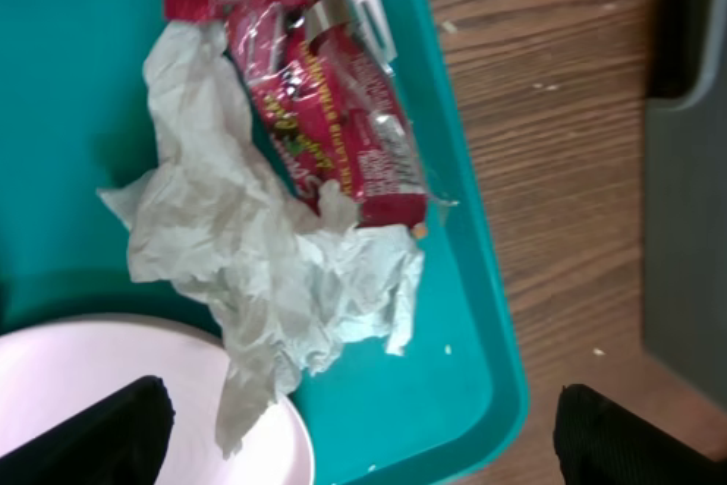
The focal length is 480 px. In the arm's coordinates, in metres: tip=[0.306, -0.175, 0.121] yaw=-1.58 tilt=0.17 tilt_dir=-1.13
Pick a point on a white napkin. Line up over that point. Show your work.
White napkin: at (302, 282)
Going straight down, the gripper lands at: (326, 243)
Offset right in the image ≈ -0.009 m
Offset up in the image ≈ -0.017 m
Image right, in the arm's axes = (cos(yaw), sin(yaw)) = (cos(-1.58), sin(-1.58)) = (-0.009, -1.000)
Image up, in the arm's axes = (-sin(yaw), cos(yaw)) = (1.000, -0.009)
Move = offset right · image right + offset up · image up = -0.009 · (-0.009, -1.000) + (-0.017) · (1.000, -0.009) = (-0.017, 0.009) m
Target = tip + move = (0.306, -0.175) + (-0.017, 0.009) = (0.289, -0.166) m
Length of the move = √((-0.017)² + 0.009²) = 0.019 m
Already lined up (within 0.02 m)? 0.019 < 0.02, so yes
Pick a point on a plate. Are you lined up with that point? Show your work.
Plate: at (32, 377)
Going straight down, the gripper lands at: (326, 243)
Offset right in the image ≈ -0.134 m
Offset up in the image ≈ -0.076 m
Image right, in the arm's axes = (cos(yaw), sin(yaw)) = (cos(-1.58), sin(-1.58)) = (-0.009, -1.000)
Image up, in the arm's axes = (-sin(yaw), cos(yaw)) = (1.000, -0.009)
Move = offset right · image right + offset up · image up = -0.134 · (-0.009, -1.000) + (-0.076) · (1.000, -0.009) = (-0.075, 0.135) m
Target = tip + move = (0.306, -0.175) + (-0.075, 0.135) = (0.231, -0.040) m
Length of the move = √((-0.075)² + 0.135²) = 0.154 m
Lined up (within 0.02 m)? 0.154 ≥ 0.02, so no
